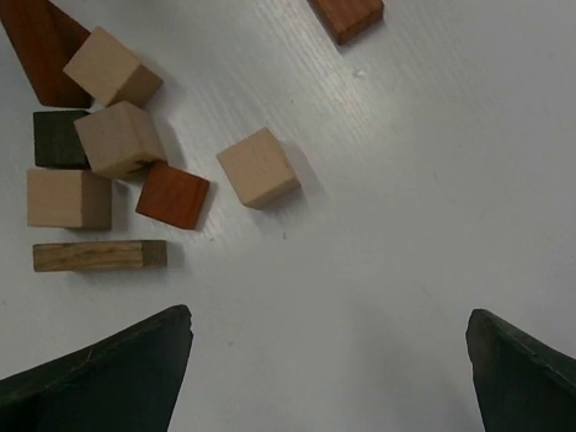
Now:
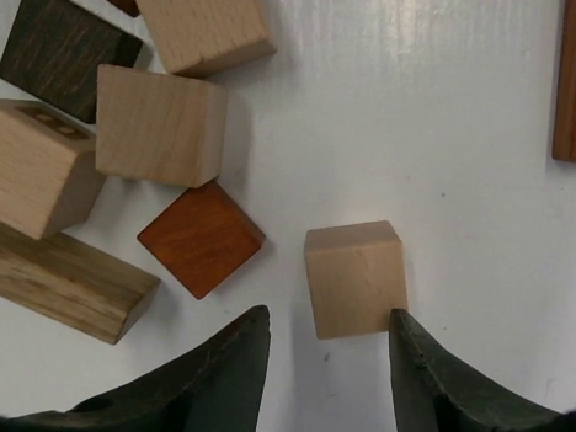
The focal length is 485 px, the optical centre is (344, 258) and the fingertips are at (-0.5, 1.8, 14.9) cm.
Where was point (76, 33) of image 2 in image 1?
[63, 123]
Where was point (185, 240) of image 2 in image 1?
[160, 197]
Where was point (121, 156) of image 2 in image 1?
[102, 159]
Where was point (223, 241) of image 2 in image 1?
[180, 186]
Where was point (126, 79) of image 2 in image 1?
[88, 120]
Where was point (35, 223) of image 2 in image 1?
[76, 218]
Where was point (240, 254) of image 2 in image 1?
[193, 189]
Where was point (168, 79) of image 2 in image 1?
[106, 109]
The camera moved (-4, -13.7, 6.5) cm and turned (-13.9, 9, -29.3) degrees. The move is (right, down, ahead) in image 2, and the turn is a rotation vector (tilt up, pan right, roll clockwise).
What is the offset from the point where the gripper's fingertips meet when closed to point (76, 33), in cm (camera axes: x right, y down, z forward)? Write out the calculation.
Same point in image 1: (63, 123)
Lens distortion: small
Without the rotation = (63, 123) rotated by (13.9, -9, 29.3) degrees = (68, -218)
Parallax in y = -218 - 33 = -251 px
Pixels from centre = -218 - 258 = -476 px
Depth = (focal length * move down - pixels from centre * move ahead) / parallax = (485 * (-13.7) - (-476) * 6.5) / (-251) = (-6644.5 - (-3094)) / (-251) = -3550.5 / (-251) = 14.1 cm
Right of the camera = (x - centre x) * depth / focal length = (76 - 344) * 14.1 / 485 = -7.8 cm
Down from the camera = (y - centre y) * depth / focal length = (33 - 258) * 14.1 / 485 = -6.5 cm
From the fingertips = (right, down, depth) - fingertips = (-7.8, -6.5, 14.1) - (-0.5, 1.8, 14.9) = (-7.3, -8.3, -0.8) cm
Between the fingers? no
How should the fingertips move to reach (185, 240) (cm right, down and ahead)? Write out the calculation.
Same point in image 1: (160, 197)
Lens distortion: small
Without the rotation = (160, 197) rotated by (13.9, -9, 29.3) degrees = (145, -54)
Parallax in y = -54 - 240 = -294 px
Pixels from centre = -54 - 258 = -312 px
Depth = (focal length * move down - pixels from centre * move ahead) / parallax = (485 * (-13.7) - (-312) * 6.5) / (-294) = (-6644.5 - (-2028)) / (-294) = -4616.5 / (-294) = 15.7 cm
Right of the camera = (x - centre x) * depth / focal length = (185 - 344) * 15.7 / 485 = -5.1 cm
Down from the camera = (y - centre y) * depth / focal length = (240 - 258) * 15.7 / 485 = -0.6 cm
From the fingertips = (right, down, depth) - fingertips = (-5.1, -0.6, 15.7) - (-0.5, 1.8, 14.9) = (-4.6, -2.4, 0.8) cm
Between the fingers? no
